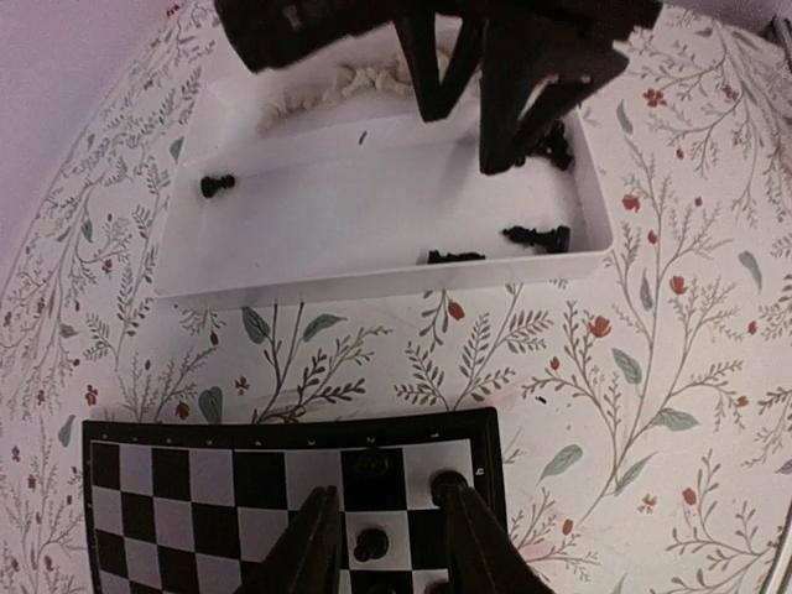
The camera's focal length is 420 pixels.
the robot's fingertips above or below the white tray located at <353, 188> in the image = below
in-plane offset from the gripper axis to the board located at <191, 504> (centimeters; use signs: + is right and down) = -12, 11
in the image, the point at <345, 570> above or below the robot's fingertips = below
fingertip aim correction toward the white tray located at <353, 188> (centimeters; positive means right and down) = -3, -3
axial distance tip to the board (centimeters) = 7
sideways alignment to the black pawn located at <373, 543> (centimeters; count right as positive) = -1
